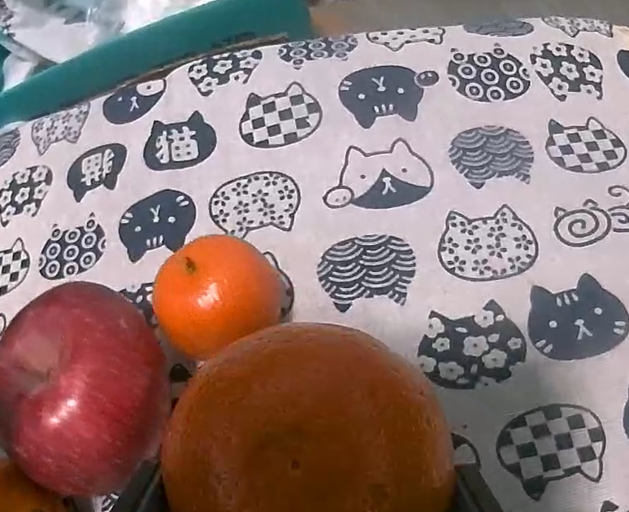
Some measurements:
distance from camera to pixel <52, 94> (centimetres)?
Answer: It's about 38.7 centimetres away.
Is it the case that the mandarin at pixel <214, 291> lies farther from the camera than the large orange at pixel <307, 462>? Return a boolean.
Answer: True
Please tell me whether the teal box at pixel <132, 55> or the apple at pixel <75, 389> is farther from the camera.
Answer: My answer is the teal box.
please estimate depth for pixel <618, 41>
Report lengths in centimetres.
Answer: The depth is 22.7 centimetres.
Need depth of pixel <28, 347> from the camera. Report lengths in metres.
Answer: 0.142 metres or so.
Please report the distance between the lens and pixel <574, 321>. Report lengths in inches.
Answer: Somewhere near 6.8 inches.
